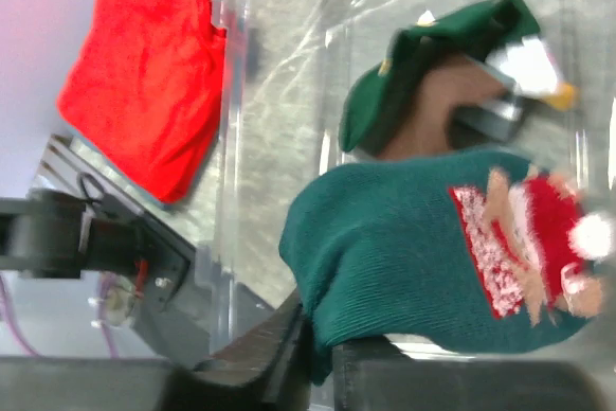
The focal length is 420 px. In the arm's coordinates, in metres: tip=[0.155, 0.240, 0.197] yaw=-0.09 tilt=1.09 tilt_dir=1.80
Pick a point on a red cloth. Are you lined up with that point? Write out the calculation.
Red cloth: at (141, 95)
Where the gripper would land if lowered vertically: (467, 289)
Gap right in the image ≈ -0.348 m
Gap up in the image ≈ 0.223 m
Image right, in the arm's axes = (cos(yaw), sin(yaw)) = (cos(-0.09), sin(-0.09)) = (0.996, -0.090)
Image up, in the arm's axes = (-sin(yaw), cos(yaw)) = (0.090, 0.996)
Move = gap right × image right + gap up × image up = -0.348 × (0.996, -0.090) + 0.223 × (0.090, 0.996) = (-0.327, 0.253) m
Goal = tip + move = (0.155, 0.240) + (-0.327, 0.253) = (-0.172, 0.493) m
Length of the move = √((-0.327)² + 0.253²) = 0.413 m
Lined up (within 0.02 m)? 0.413 ≥ 0.02, so no
